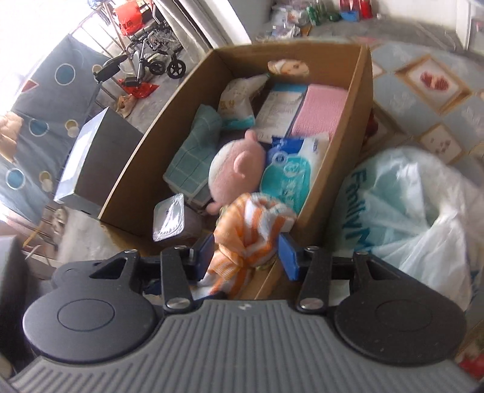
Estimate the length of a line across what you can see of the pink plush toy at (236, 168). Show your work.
Actual span: about 8.9 cm
Opposite edges: (208, 186), (265, 152)
Span in pixels = sqrt((265 - 208)^2 + (186 - 152)^2) = 66 px
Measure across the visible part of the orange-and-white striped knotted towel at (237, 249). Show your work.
Actual span: about 4.5 cm
Opposite edges: (213, 234), (261, 265)
Span in pixels = sqrt((261 - 213)^2 + (265 - 234)^2) = 57 px
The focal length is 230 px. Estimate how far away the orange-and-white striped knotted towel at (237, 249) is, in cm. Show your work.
Depth = focal length * actual span / span in pixels = 230 * 4.5 / 57 = 18.2 cm
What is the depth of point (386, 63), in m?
0.352
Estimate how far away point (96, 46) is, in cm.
170.8
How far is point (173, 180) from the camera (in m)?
0.355
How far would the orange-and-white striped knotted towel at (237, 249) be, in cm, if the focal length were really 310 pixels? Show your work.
Depth = focal length * actual span / span in pixels = 310 * 4.5 / 57 = 24.5 cm
